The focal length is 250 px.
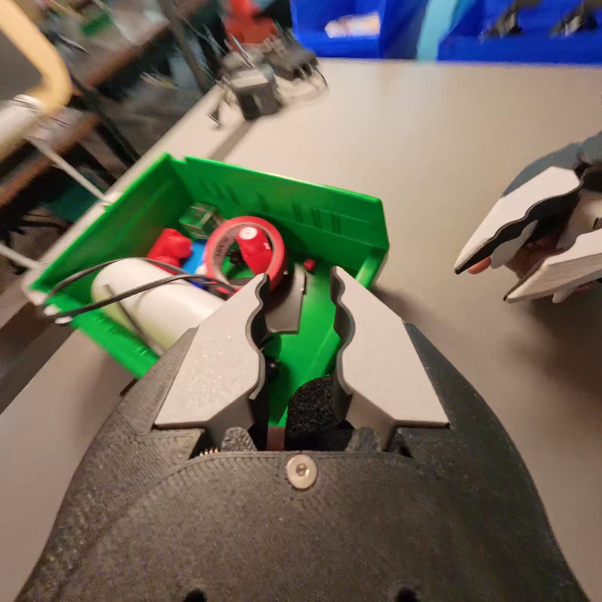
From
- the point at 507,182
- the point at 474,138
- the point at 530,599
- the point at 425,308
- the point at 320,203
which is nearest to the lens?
the point at 530,599

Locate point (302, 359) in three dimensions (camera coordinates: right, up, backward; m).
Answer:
(0.001, -0.062, -0.267)

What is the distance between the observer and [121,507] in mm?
48

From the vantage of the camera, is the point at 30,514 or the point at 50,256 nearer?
the point at 30,514

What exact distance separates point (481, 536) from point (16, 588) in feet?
1.364

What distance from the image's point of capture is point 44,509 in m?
0.258

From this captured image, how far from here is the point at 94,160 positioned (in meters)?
1.470

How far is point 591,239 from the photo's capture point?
0.449 ft

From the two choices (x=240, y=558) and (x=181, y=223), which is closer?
(x=240, y=558)

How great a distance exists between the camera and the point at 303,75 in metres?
0.502

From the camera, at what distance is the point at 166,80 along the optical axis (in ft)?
8.406

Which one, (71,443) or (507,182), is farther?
(507,182)

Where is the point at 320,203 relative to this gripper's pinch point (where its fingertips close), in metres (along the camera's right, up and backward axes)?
(0.019, 0.078, -0.093)

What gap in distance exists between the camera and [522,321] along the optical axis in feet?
0.793

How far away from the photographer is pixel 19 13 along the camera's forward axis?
0.295 meters

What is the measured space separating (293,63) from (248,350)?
2.110ft

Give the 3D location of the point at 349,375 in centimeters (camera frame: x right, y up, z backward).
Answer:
(1.4, -2.2, -7.4)

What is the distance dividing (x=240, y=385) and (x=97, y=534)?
0.037 m

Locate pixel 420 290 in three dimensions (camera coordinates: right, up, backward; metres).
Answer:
(0.131, 0.012, -0.276)

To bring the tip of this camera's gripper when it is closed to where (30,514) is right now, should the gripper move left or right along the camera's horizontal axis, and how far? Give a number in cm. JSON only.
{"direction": "left", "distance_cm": 27.7}

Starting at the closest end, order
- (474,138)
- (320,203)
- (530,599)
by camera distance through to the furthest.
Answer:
(530,599)
(320,203)
(474,138)

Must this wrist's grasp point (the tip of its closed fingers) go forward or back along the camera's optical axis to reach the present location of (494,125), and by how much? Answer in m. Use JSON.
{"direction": "forward", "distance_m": 0.204}

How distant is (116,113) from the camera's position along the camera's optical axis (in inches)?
103.28

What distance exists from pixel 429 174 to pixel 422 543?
399mm

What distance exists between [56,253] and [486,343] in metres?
0.626

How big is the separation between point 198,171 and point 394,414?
13.35 inches

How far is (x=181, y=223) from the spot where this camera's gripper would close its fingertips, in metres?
0.271
